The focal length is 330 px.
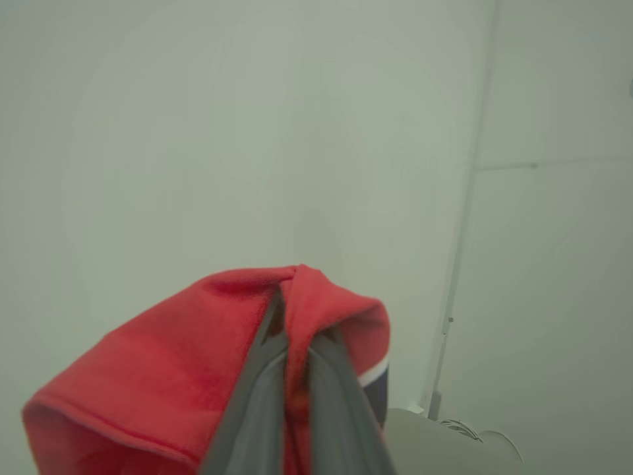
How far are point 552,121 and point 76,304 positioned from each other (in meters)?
1.080

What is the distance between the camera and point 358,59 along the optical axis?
0.636m

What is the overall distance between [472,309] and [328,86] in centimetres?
81.6

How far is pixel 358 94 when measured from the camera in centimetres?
66.3

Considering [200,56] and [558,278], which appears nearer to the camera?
[200,56]

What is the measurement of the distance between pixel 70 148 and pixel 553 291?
3.622ft

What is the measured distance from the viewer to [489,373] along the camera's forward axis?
101.1 centimetres

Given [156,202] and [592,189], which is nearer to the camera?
[156,202]

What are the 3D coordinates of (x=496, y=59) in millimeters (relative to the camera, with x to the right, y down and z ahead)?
(477, -473, 918)

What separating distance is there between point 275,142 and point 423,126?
0.442m

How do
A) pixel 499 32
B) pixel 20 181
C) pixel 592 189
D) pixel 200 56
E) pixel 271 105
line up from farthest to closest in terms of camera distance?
pixel 499 32 → pixel 592 189 → pixel 271 105 → pixel 200 56 → pixel 20 181

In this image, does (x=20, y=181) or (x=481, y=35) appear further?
(x=481, y=35)

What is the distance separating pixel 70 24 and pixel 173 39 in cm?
12.1

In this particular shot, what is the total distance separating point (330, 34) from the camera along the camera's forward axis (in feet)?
1.879

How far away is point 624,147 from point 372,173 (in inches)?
24.10

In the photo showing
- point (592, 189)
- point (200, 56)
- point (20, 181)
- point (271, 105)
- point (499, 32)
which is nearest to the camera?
point (20, 181)

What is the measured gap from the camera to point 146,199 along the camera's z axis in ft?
1.457

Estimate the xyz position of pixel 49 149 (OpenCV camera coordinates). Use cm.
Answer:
(-33.2, -11.1, 38.1)

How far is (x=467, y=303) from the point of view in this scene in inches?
41.39

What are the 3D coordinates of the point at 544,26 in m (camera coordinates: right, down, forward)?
(0.566, -0.525, 0.860)

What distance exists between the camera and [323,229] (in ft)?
2.223

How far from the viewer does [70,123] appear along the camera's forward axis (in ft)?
1.276

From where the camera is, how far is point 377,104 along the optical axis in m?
0.710
